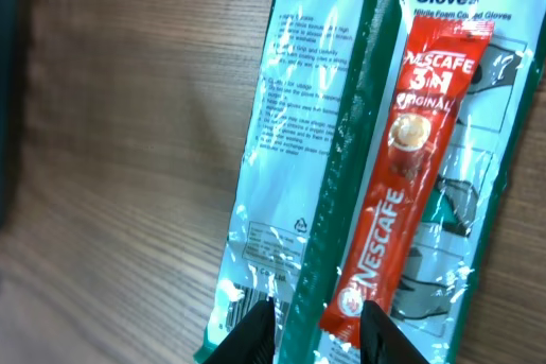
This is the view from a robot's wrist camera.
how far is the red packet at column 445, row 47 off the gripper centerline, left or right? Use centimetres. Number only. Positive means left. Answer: -5.5
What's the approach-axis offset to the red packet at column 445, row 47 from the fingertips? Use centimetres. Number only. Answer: 8.7
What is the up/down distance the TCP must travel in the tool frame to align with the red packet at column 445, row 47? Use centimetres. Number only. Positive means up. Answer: 6.6
